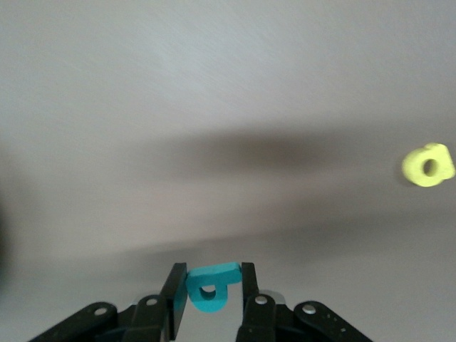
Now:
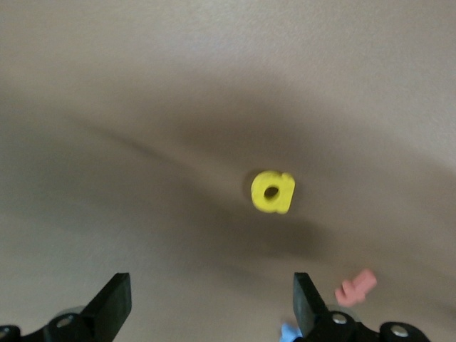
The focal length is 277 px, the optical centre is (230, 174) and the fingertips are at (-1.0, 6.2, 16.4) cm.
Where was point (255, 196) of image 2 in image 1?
[416, 177]
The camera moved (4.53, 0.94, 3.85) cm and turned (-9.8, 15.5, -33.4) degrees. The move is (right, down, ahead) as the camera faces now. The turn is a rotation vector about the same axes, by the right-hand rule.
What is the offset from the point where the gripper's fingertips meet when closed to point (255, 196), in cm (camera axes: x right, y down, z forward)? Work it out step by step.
Same point in image 1: (416, 177)
Lens distortion: small
With the camera's turn undone = (416, 177) rotated by (9.8, -15.5, 33.4) degrees = (309, 203)
Parallax in x = 309 - 255 = 54 px
Pixels from centre = 309 - 230 = 79 px
Depth = (focal length * move right - pixels from centre * move ahead) / parallax = (277 * 4.53 - 79 * 3.85) / 54 = (1254.81 - 304.15) / 54 = 950.66 / 54 = 17.6 cm
Right of the camera = (x - centre x) * depth / focal length = (255 - 230) * 17.6 / 277 = 1.6 cm
Down from the camera = (y - centre y) * depth / focal length = (196 - 174) * 17.6 / 277 = 1.4 cm
From the fingertips = (right, down, depth) - fingertips = (1.6, 1.4, 17.6) - (-1.0, 6.2, 16.4) = (2.6, -4.8, 1.2) cm
Between the fingers? no
